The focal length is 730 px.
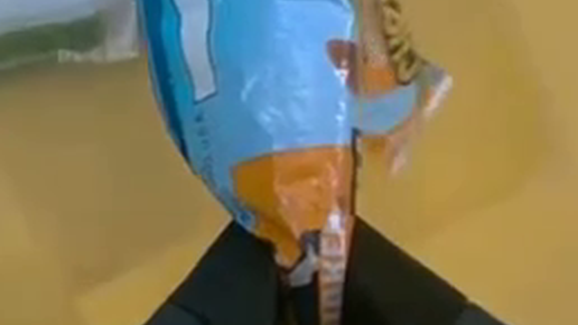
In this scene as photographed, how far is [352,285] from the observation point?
81mm

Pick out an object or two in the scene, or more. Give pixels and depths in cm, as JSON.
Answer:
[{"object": "blue bar", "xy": [249, 23], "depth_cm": 8.9}]

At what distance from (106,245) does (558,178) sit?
5.00 inches

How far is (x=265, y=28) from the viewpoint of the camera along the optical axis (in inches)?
3.48

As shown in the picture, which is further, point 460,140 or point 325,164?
point 460,140

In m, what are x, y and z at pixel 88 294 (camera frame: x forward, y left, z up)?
(0.185, 0.052, -0.034)

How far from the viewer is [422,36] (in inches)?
7.66

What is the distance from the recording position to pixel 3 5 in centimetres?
14.4

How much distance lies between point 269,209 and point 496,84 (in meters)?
0.13

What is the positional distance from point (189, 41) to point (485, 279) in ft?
0.48

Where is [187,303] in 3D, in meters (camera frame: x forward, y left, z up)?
(0.071, 0.010, -0.014)

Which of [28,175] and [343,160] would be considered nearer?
[343,160]

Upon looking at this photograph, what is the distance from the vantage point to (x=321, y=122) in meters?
0.09

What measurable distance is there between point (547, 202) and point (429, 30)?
0.201 ft

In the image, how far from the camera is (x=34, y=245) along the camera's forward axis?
0.591 feet

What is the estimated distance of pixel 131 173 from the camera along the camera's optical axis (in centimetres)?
18.2

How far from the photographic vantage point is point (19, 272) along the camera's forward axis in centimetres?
18.0

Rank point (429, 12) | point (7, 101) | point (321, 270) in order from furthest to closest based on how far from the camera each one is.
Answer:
point (429, 12), point (7, 101), point (321, 270)
